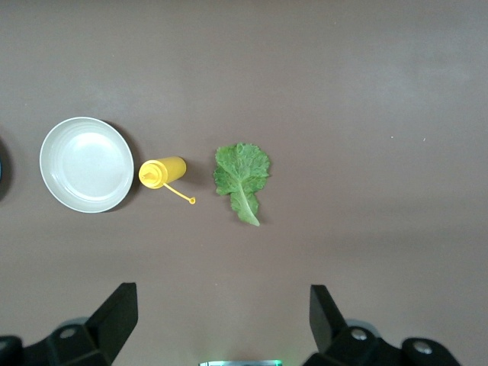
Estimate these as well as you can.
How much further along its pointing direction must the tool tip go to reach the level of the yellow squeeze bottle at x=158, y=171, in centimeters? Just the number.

32.0

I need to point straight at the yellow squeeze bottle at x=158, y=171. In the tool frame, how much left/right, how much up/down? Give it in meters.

left by 0.128, up by 0.043

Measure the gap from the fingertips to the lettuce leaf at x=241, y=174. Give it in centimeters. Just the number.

43.9

